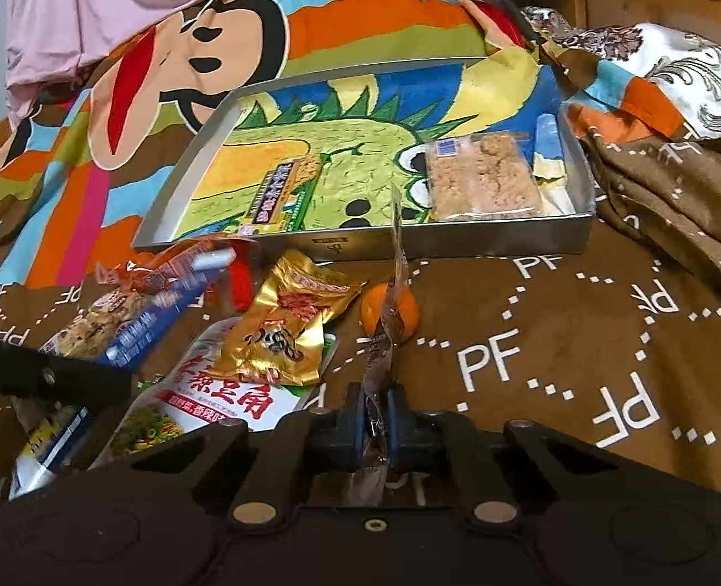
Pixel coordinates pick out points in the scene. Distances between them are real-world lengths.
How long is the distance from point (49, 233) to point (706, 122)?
25.96 inches

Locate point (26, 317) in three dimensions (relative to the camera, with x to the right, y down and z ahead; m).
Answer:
(-0.312, 0.022, 0.288)

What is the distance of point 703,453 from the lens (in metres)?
0.107

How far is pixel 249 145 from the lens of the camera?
41.6 cm

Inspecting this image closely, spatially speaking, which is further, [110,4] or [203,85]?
[110,4]

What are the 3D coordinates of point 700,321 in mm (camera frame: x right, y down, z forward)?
(171, 14, 154)

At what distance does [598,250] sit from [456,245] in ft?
0.297

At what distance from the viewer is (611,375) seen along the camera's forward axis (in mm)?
158

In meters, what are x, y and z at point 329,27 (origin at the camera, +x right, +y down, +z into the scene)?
(-0.044, -0.347, 0.456)

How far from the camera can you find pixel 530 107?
0.328 m

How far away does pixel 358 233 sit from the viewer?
0.254m

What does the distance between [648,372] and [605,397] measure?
0.98 inches

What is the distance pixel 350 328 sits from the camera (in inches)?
9.40

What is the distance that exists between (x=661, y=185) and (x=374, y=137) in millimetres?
254

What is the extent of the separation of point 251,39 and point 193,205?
0.278 meters

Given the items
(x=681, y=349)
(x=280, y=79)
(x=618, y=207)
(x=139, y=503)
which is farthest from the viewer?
(x=280, y=79)

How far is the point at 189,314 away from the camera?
277 mm

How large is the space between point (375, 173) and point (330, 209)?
2.00 inches

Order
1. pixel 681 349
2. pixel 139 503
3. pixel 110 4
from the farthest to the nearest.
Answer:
pixel 110 4 → pixel 681 349 → pixel 139 503

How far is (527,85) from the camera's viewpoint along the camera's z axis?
13.33 inches

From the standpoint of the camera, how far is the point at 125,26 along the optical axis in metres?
0.565

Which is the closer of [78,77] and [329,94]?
[329,94]
